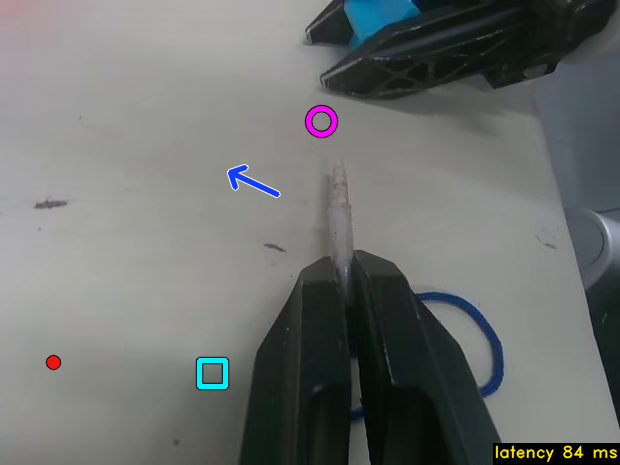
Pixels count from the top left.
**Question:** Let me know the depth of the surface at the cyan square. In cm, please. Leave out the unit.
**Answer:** 8.6

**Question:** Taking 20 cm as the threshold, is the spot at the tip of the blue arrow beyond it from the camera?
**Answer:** no

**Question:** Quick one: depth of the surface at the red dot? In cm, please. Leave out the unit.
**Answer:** 8.1

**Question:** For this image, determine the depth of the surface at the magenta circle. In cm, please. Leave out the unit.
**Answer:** 13.2

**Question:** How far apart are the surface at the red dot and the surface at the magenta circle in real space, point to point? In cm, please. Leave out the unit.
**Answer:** 10.3

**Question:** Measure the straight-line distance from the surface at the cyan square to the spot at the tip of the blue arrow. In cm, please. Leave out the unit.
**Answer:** 5.7

